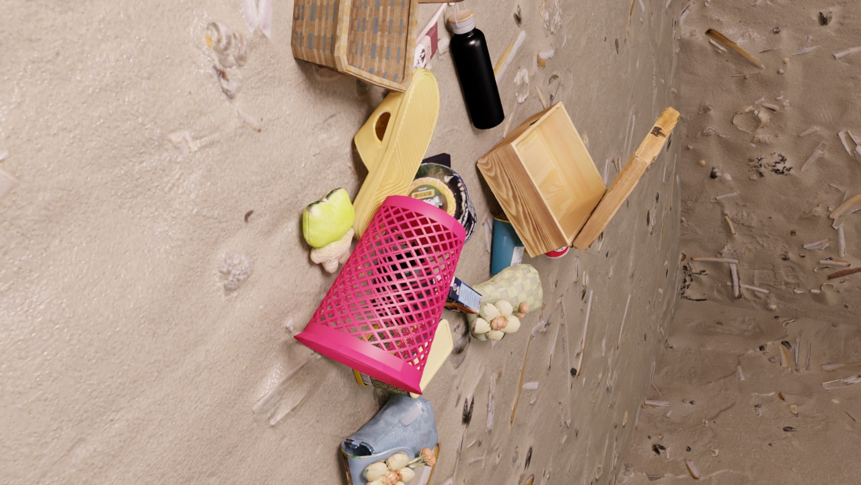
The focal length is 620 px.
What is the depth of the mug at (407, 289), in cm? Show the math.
Edge pixels: (407, 243), (407, 323)
True size parallel to the image plane: about 12.6 cm
Apparent size = 323 - 243 = 80 px
Depth = focal length * true size / apparent size = 620 * 12.6 / 80 = 97.7 cm
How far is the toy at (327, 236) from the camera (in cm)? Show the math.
Edge pixels: (331, 190), (331, 273)
True size parallel to the image plane: about 11.3 cm
Apparent size = 273 - 190 = 83 px
Depth = focal length * true size / apparent size = 620 * 11.3 / 83 = 84.4 cm
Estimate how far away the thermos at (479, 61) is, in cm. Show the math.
Edge pixels: (459, 10), (488, 129)
True size parallel to the image plane: about 21.8 cm
Apparent size = sqrt((488 - 459)^2 + (129 - 10)^2) = 122 px
Depth = focal length * true size / apparent size = 620 * 21.8 / 122 = 110.8 cm
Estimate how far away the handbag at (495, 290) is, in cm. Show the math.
Edge pixels: (472, 287), (542, 287)
True size parallel to the image plane: about 14.0 cm
Apparent size = 542 - 472 = 70 px
Depth = focal length * true size / apparent size = 620 * 14.0 / 70 = 124.0 cm
